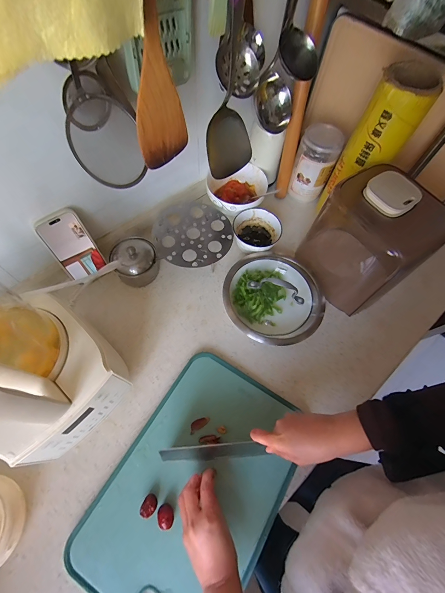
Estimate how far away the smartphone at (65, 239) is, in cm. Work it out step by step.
Opposite edges: (51, 214), (89, 275)
Physical span parallel to the image plane ≈ 13.7 cm
Apparent span = √((89 − 51)² + (275 − 214)²) = 72 px
Focal length ≈ 280 px
Distance from the camera = focal length × physical span ÷ apparent span = 280 × 13.7 ÷ 72 = 53.3 cm
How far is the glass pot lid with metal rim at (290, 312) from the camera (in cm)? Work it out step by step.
Opposite edges: (222, 298), (325, 299)
Physical span parallel to the image plane ≈ 20.6 cm
Apparent span = √((325 − 222)² + (299 − 298)²) = 103 px
Distance from the camera = focal length × physical span ÷ apparent span = 280 × 20.6 ÷ 103 = 56.0 cm
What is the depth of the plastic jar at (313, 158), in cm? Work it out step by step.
Opposite edges: (330, 124), (296, 200)
Physical span parallel to the image plane ≈ 19.8 cm
Apparent span = √((330 − 296)² + (200 − 124)²) = 83 px
Distance from the camera = focal length × physical span ÷ apparent span = 280 × 19.8 ÷ 83 = 66.8 cm
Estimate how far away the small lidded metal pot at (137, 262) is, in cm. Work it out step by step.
Opposite edges: (134, 236), (134, 287)
Physical span parallel to the image plane ≈ 10.5 cm
Apparent span = 287 − 236 = 51 px
Distance from the camera = focal length × physical span ÷ apparent span = 280 × 10.5 ÷ 51 = 57.6 cm
